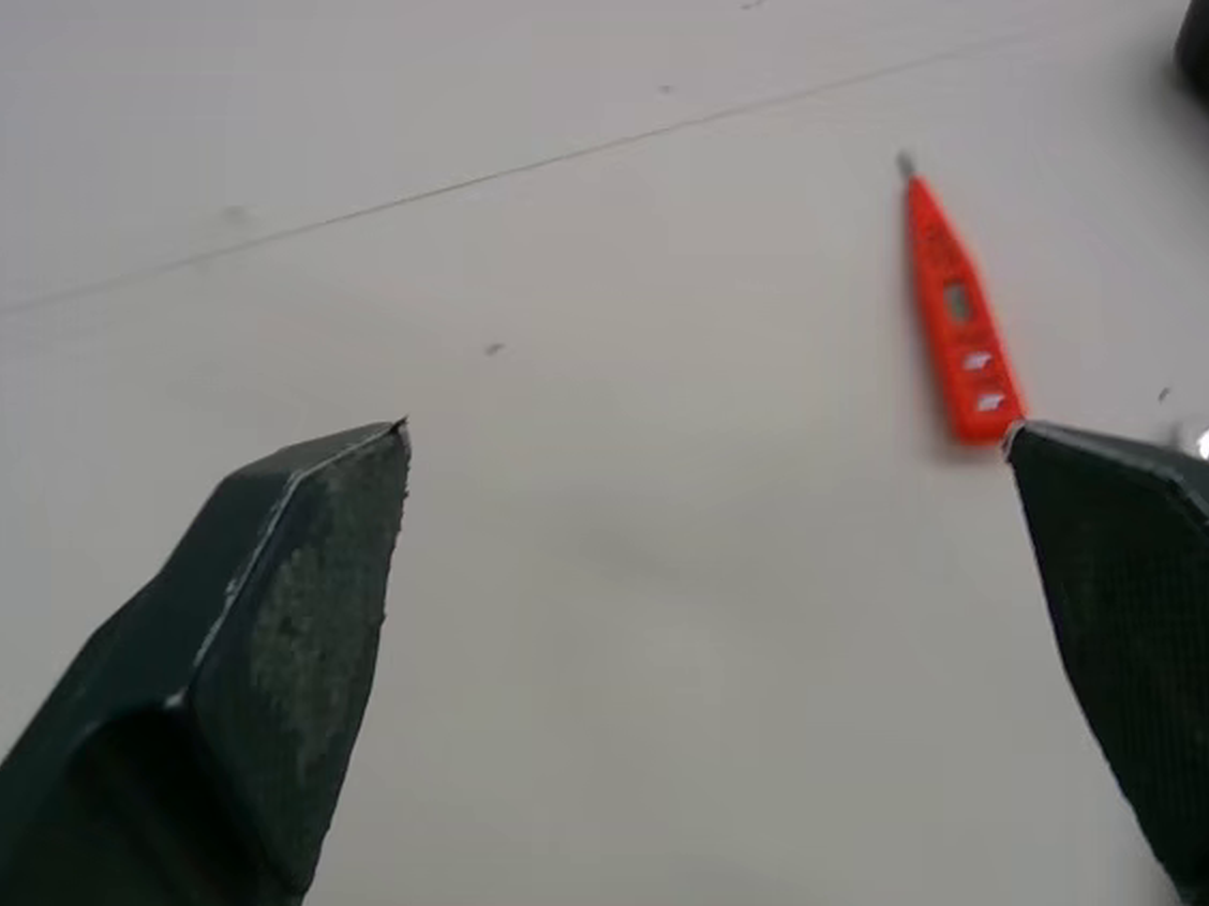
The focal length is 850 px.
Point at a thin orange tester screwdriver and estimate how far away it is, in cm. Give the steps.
Pixel: (972, 363)
Edge pixels: (921, 306), (983, 289)
Apparent span = sqrt((983 - 921)**2 + (306 - 289)**2) = 64 px
Physical span ~ 1.9 cm
Depth = focal length * physical span / apparent span = 850 * 1.9 / 64 = 25.2 cm
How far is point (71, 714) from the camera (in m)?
0.054
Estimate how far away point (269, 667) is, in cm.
6.3
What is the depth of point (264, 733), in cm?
6.3
